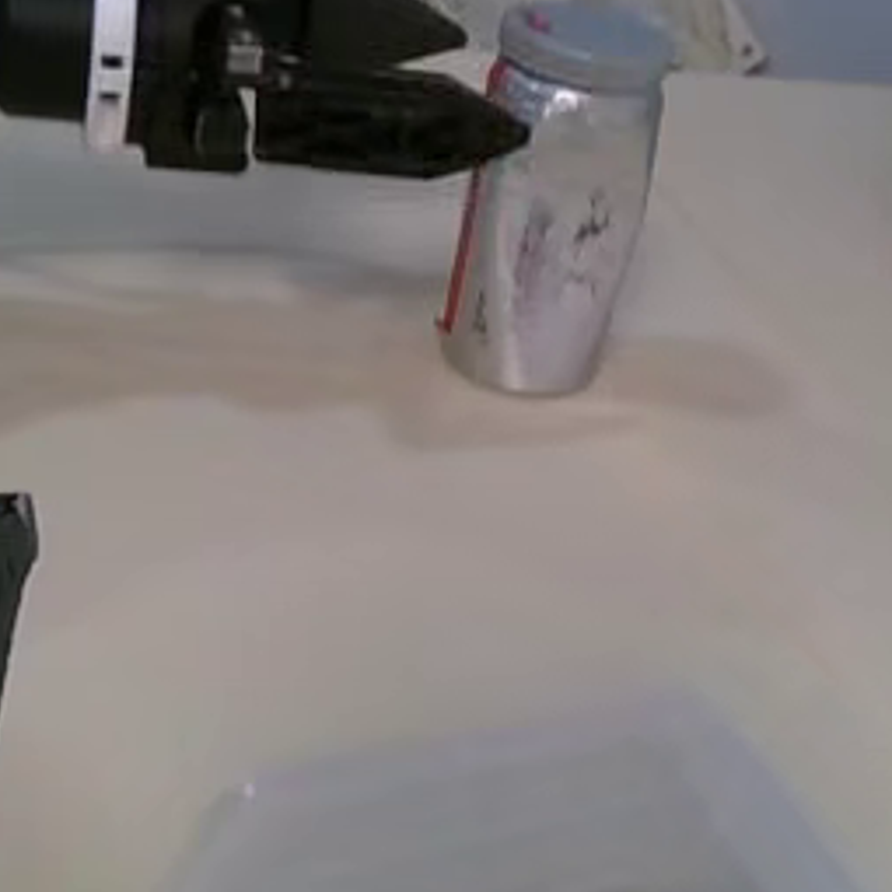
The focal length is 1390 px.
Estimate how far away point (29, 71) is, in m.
0.349
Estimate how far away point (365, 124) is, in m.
0.357
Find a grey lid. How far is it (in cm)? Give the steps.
Location: (575, 47)
Opposite edges: (500, 35), (673, 58)
Size in the image = √((673 - 500)² + (58 - 35)²) = 175 px
True size ≈ 4.8 cm
Depth = focal length × true size / size in the image = 1390 × 4.8 / 175 = 38.1 cm
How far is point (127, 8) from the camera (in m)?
0.340
